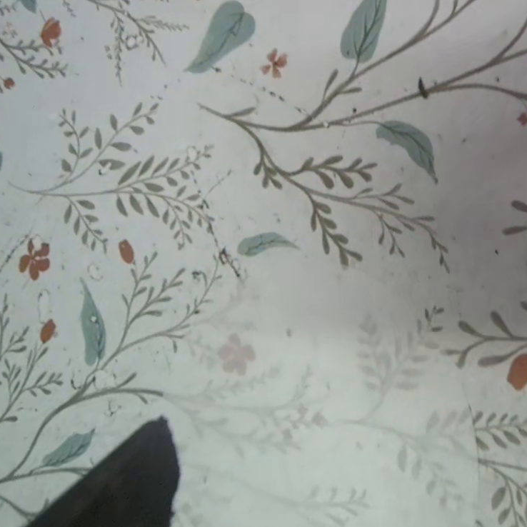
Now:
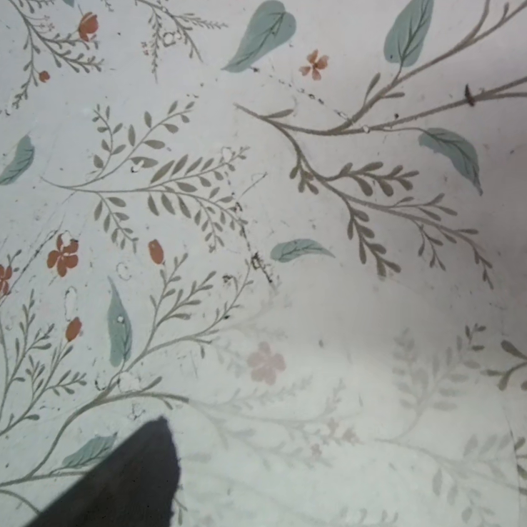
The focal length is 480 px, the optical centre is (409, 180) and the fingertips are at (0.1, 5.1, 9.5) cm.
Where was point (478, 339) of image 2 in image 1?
[437, 321]
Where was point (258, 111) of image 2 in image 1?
[220, 110]
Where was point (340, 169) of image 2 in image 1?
[302, 164]
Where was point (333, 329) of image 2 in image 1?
[300, 318]
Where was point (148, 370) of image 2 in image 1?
[122, 367]
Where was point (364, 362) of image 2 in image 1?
[330, 348]
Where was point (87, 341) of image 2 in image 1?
[61, 342]
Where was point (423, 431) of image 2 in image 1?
[388, 411]
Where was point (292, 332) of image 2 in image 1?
[260, 323]
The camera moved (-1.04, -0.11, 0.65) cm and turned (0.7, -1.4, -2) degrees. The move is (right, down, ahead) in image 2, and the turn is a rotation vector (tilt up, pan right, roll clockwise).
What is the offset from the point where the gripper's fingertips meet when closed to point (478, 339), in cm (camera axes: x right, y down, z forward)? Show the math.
Match in image 1: (437, 321)
Lens distortion: small
Corrected for the turn = (437, 321) rotated by (-0.7, 1.4, 2) degrees = (444, 329)
Shift in x = 444 - 478 = -34 px
Pixels from centre = 444 - 409 = 35 px
Depth = (focal length * move right - pixels from centre * move ahead) / shift = (480 * (-1.04) - 35 * 0.65) / (-34) = (-499.2 - 22.75) / (-34) = -521.95 / (-34) = 15.4 cm
Right of the camera: about 2.2 cm
Down from the camera: about 4.8 cm
From the fingertips = (right, down, depth) - fingertips = (2.2, 4.8, 15.4) - (0.1, 5.1, 9.5) = (2.1, -0.3, 5.9) cm
Between the fingers? no
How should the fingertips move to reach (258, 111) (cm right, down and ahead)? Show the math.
Match in image 1: (220, 110)
Lens distortion: small
Corrected for the turn = (220, 110) rotated by (-0.7, 1.4, 2) degrees = (236, 110)
Shift in x = 236 - 258 = -22 px
Pixels from centre = 236 - 409 = -173 px
Depth = (focal length * move right - pixels from centre * move ahead) / shift = (480 * (-1.04) - (-173) * 0.65) / (-22) = (-499.2 - (-112.45)) / (-22) = -386.75 / (-22) = 17.6 cm
Right of the camera = (x - centre x) * depth / focal length = (258 - 409) * 17.6 / 480 = -5.5 cm
Down from the camera = (y - centre y) * depth / focal length = (111 - 180) * 17.6 / 480 = -2.5 cm
From the fingertips = (right, down, depth) - fingertips = (-5.5, -2.5, 17.6) - (0.1, 5.1, 9.5) = (-5.6, -7.6, 8.1) cm
Between the fingers? no
